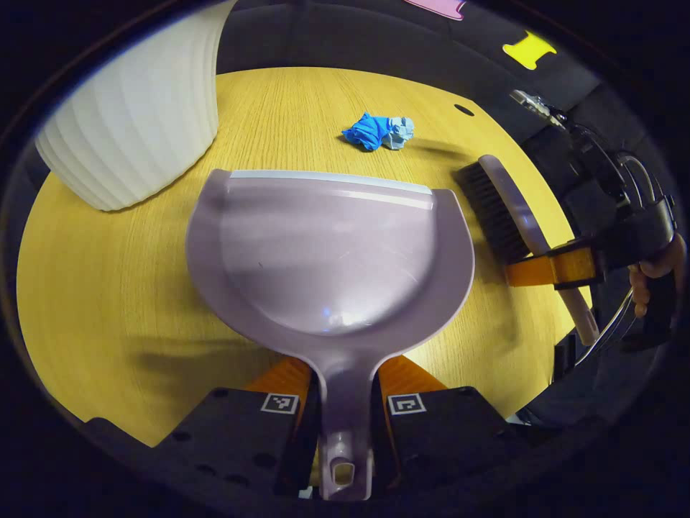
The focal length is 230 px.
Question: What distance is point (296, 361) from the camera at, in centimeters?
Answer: Roughly 11.4 cm.

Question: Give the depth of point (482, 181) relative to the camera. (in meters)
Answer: Roughly 0.228 m.

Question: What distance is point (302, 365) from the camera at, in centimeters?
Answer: Roughly 11.0 cm.

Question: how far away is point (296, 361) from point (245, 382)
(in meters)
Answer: Roughly 0.057 m.

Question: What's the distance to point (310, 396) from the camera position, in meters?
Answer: Roughly 0.082 m.

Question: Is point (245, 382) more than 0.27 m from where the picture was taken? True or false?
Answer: False.

